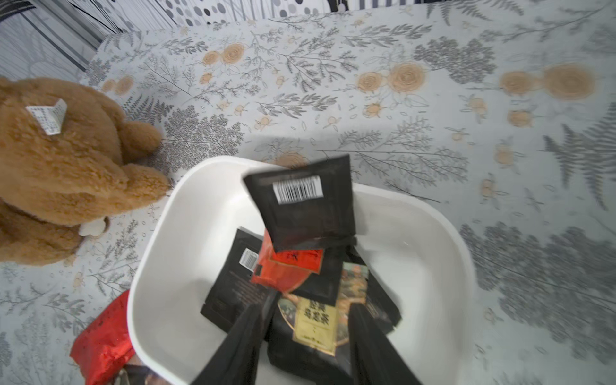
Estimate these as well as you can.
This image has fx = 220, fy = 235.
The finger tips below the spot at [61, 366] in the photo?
no
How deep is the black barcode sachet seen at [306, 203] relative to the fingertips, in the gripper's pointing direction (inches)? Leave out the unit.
3.5
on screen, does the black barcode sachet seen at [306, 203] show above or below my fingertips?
above
